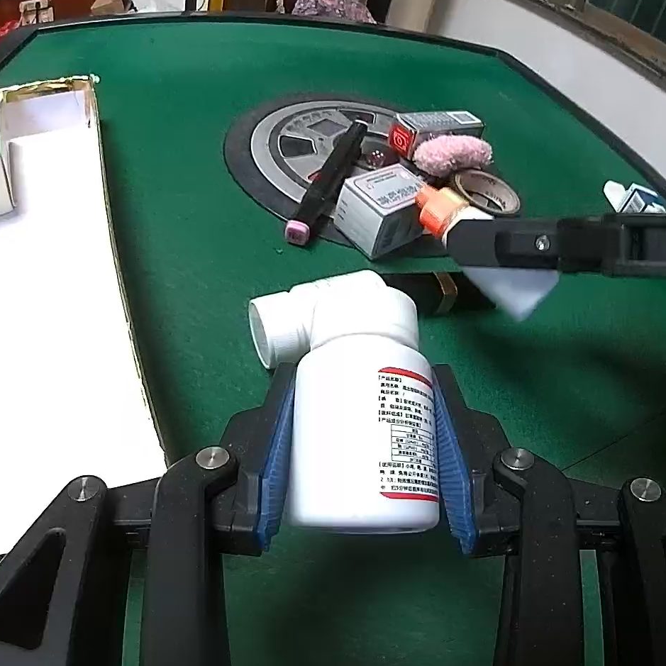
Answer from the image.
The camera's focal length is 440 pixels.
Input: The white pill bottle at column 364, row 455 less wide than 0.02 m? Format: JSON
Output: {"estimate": false}
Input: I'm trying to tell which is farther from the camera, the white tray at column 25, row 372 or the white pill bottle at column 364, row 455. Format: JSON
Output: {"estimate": "white tray"}
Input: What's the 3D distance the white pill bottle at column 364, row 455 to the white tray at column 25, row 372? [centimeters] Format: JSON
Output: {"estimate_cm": 16.2}
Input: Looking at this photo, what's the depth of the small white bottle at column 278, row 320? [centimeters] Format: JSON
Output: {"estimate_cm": 17.2}
